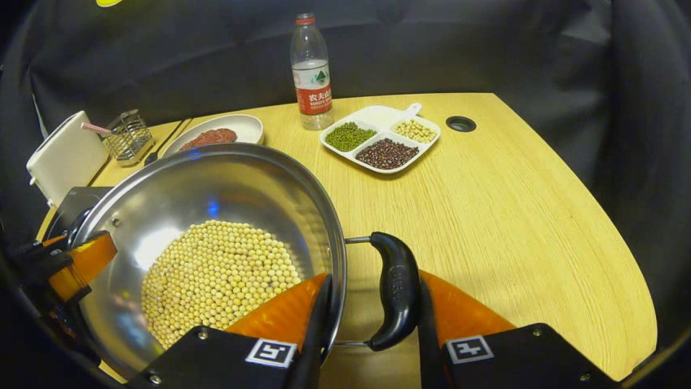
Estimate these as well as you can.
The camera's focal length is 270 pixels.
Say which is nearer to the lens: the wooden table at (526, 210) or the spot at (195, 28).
The wooden table at (526, 210)

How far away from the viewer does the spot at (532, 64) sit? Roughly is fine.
0.39 m

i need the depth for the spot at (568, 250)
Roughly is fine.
0.21 m

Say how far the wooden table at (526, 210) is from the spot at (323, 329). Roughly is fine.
0.28 m

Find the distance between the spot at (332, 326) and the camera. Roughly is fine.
0.10 m

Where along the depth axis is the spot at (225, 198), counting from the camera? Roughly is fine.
0.24 m

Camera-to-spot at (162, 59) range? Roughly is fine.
0.44 m

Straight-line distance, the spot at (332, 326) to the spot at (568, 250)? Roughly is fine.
0.27 m

